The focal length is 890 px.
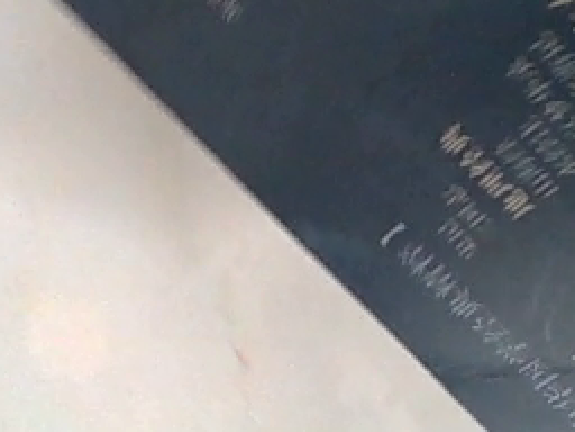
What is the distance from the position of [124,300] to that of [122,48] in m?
0.05

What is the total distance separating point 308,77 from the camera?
0.276 ft

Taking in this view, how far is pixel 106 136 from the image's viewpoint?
4.57 inches

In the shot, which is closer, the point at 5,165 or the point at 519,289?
the point at 519,289

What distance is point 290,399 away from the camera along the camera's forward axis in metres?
0.12

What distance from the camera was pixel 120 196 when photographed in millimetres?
120

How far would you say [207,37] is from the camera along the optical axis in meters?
0.09

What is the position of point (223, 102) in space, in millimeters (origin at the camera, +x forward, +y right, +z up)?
(90, -6, 11)

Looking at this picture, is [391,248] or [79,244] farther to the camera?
[79,244]

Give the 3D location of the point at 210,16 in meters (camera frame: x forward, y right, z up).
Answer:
(0.086, -0.007, 0.019)

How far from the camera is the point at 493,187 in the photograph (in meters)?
0.08

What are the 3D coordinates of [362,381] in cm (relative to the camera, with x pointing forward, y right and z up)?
(11.5, 1.0, -2.1)

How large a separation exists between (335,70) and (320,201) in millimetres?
14

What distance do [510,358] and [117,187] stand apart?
5.7cm

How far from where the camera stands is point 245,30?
3.35 inches

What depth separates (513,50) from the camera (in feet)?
0.24

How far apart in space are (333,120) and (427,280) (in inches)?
0.75

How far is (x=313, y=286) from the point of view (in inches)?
4.39

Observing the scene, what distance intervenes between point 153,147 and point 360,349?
1.42 inches

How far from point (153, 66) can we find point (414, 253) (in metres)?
0.03
